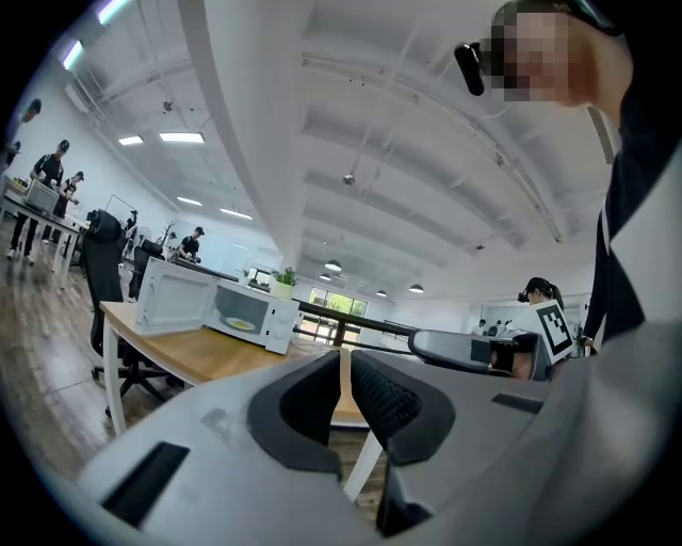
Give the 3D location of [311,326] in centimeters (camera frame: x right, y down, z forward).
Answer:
(-128.8, 217.1, 628.0)

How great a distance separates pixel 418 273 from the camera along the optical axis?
6.004 m

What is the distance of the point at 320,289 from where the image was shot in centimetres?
591.0

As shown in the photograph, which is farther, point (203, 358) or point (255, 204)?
point (255, 204)

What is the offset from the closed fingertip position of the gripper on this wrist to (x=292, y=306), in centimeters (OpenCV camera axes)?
(-24.3, 10.0, 60.7)

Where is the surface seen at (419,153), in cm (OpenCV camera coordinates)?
(125.5, -199.8, 216.6)

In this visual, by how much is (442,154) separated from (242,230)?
5.827 meters

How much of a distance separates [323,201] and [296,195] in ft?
2.525

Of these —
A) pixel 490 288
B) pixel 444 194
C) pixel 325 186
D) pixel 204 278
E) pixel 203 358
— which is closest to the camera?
pixel 203 358

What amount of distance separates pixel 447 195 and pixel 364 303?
173.45 inches

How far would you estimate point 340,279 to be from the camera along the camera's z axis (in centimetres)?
598.8

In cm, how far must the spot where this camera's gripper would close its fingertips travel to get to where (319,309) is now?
109.5

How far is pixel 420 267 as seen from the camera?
229.06 inches

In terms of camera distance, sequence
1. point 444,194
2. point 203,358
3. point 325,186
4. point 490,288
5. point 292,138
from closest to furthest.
1. point 203,358
2. point 292,138
3. point 444,194
4. point 325,186
5. point 490,288

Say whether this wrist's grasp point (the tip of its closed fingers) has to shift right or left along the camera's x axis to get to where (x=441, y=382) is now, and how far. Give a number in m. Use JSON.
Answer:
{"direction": "right", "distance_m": 0.037}

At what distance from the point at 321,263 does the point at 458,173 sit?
16.338 ft

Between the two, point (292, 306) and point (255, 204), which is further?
point (255, 204)

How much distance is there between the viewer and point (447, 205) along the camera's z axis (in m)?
3.105

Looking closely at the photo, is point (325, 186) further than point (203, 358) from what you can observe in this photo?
Yes

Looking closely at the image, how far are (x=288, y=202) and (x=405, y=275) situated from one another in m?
4.914

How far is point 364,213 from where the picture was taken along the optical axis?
164.10 inches

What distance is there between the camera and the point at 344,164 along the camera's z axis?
2.829 m

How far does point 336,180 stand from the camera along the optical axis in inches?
130.82

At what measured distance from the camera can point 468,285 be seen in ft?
15.712

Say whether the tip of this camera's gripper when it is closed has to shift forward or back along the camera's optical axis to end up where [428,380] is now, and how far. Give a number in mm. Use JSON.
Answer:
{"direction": "back", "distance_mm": 49}

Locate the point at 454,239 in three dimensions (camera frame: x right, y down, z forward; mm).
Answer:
(3256, -998, 4148)

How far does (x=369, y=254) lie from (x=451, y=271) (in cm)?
314.3
